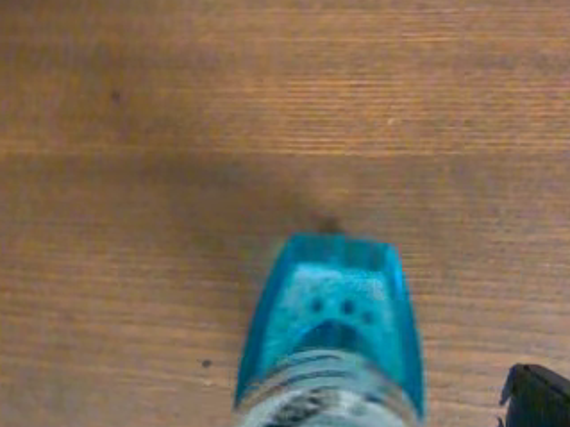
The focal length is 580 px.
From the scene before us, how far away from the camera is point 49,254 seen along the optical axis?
26.3 cm

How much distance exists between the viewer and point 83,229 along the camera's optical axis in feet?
0.865

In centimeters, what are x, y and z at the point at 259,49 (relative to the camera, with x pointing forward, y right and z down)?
(26.7, -1.2, -7.6)

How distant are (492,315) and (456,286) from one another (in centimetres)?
1.8

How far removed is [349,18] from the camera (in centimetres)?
26.5

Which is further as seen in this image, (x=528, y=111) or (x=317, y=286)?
(x=528, y=111)

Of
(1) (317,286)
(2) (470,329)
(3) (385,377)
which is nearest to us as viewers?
(3) (385,377)

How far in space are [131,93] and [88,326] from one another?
0.362 feet

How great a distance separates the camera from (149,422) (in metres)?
0.253

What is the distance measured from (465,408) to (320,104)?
0.142 m

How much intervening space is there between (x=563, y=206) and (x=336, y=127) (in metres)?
0.098

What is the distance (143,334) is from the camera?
25.7 centimetres

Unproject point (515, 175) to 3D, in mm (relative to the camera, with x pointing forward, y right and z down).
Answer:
(250, 95, -16)

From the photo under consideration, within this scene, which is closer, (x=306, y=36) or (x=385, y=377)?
(x=385, y=377)

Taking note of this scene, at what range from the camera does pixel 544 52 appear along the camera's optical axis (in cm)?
25.3

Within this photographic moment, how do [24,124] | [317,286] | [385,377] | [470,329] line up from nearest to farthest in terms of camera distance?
[385,377] < [317,286] < [470,329] < [24,124]

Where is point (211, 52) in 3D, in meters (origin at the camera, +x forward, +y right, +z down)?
(0.269, -0.035, -0.076)

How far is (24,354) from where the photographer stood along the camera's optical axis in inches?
10.23

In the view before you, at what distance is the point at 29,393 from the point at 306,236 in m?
0.191

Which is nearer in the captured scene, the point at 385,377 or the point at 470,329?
the point at 385,377

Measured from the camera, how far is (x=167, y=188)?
26.5 cm

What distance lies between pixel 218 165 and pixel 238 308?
0.065 metres

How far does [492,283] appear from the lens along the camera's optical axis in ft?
0.812
